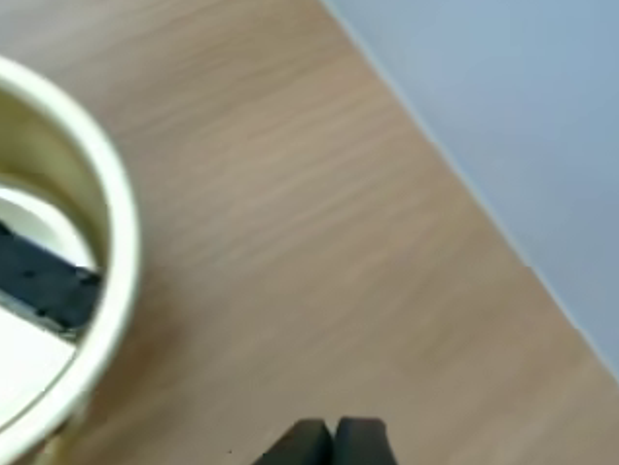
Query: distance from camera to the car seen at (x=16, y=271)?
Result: approx. 30.9 centimeters
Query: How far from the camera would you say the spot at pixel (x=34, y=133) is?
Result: approx. 31.3 centimeters
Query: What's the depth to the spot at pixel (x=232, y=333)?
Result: approx. 32.9 centimeters
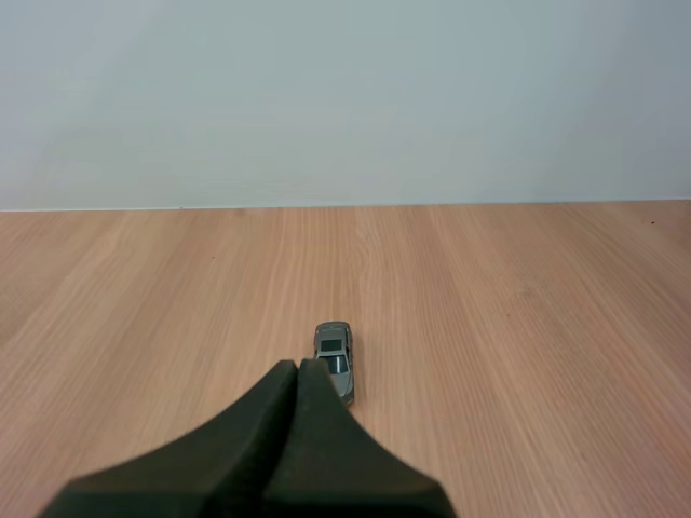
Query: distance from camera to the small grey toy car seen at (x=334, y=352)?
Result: approx. 27.0 centimeters
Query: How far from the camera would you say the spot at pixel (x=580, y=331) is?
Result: approx. 31.5 centimeters
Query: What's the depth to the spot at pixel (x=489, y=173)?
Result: approx. 47.0 centimeters
